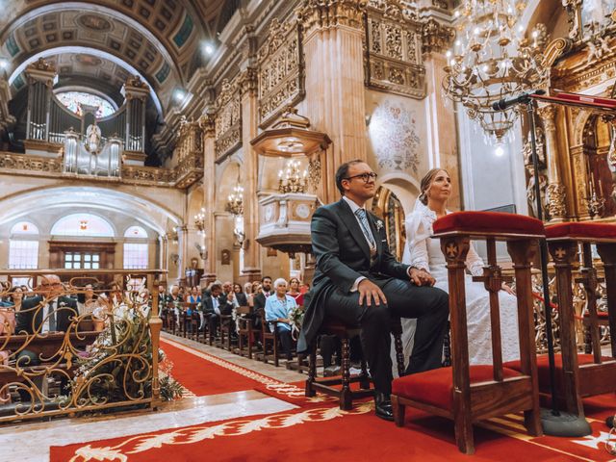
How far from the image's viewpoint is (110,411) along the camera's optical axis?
3.17 m

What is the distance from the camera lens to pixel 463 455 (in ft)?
6.46

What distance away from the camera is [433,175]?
331 centimetres

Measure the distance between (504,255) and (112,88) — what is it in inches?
853

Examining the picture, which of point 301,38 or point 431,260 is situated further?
point 301,38

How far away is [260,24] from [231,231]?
6.30 metres

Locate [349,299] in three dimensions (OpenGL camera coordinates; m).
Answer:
(0.23, -0.38, -2.69)

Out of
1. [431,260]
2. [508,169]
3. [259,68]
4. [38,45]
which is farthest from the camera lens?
[38,45]

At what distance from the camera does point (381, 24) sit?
991 centimetres

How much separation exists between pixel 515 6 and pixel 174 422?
710cm

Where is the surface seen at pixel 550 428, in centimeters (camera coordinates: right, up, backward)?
(110, -90, -222)

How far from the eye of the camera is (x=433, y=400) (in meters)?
2.19

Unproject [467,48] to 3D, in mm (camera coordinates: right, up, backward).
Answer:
(2207, 2527, -6758)

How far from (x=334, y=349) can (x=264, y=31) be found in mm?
9508

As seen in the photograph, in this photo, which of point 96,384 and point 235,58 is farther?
point 235,58

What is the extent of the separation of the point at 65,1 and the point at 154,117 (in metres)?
6.37

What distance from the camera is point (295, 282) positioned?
7.45 meters

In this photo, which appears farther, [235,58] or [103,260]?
[103,260]

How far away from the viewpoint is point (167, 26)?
18.4 meters

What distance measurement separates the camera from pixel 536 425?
2.21 meters

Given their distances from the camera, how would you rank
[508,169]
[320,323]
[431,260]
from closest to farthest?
[320,323] < [431,260] < [508,169]

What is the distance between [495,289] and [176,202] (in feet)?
62.1

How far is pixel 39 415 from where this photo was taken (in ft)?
9.48
